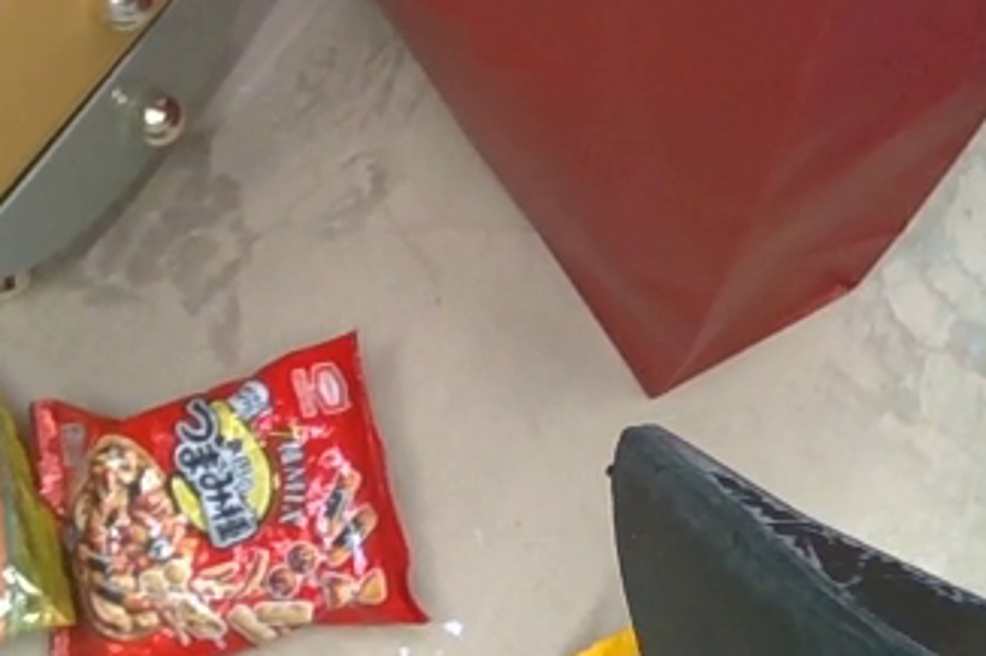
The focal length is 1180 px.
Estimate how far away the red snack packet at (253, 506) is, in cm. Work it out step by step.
True span ≈ 12.1 cm
Endpoints: (71, 551), (385, 474)
Apparent span = √((385 − 71)² + (551 − 474)²) = 323 px
Depth = focal length × true span / apparent span = 1180 × 12.1 / 323 = 44.2 cm
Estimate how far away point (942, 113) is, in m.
0.38
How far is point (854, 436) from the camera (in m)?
0.50
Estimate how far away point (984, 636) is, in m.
0.08
